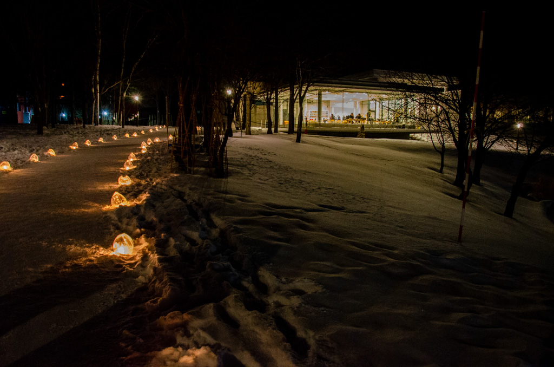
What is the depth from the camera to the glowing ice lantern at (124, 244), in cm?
438.7
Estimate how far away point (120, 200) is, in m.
6.258
